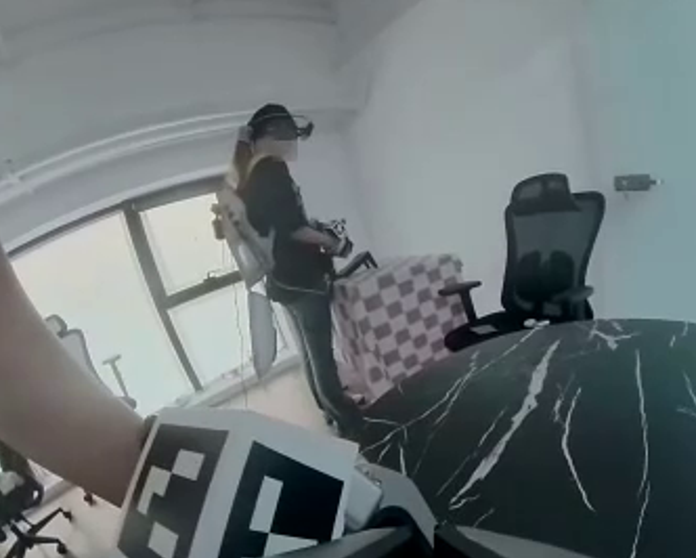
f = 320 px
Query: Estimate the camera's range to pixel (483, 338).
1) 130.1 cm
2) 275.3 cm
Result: 1
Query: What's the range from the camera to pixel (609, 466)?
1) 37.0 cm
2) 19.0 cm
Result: 2
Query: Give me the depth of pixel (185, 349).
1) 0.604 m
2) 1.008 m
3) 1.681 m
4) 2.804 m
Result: 4
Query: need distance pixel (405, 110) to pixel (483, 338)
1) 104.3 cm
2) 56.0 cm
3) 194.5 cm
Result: 3
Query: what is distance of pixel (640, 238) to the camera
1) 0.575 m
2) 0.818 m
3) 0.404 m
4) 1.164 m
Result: 4
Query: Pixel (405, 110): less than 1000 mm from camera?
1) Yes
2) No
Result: 2
